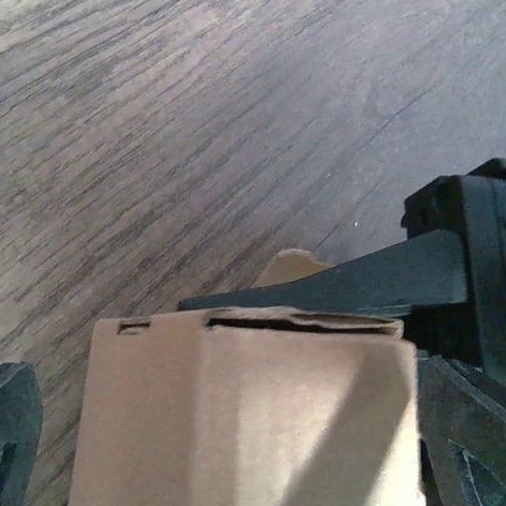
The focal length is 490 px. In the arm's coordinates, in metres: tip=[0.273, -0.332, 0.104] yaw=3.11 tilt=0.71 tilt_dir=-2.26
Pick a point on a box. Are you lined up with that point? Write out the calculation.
Box: pixel (229, 406)
Going straight down, the gripper lands at: (230, 389)
Error right in the image ≈ -0.003 m
Error up in the image ≈ -0.001 m
Image right, in the arm's axes = (cos(yaw), sin(yaw)) = (cos(3.11), sin(3.11)) = (-1.000, 0.032)
Image up, in the arm's axes = (-sin(yaw), cos(yaw)) = (-0.032, -1.000)
Move = error right · image right + error up · image up = -0.003 · (-1.000, 0.032) + (-0.001) · (-0.032, -1.000) = (0.003, 0.001) m
Target = tip + move = (0.273, -0.332) + (0.003, 0.001) = (0.276, -0.331) m
Length of the move = √(0.003² + 0.001²) = 0.003 m
Lined up (within 0.02 m)? 0.003 < 0.02, so yes
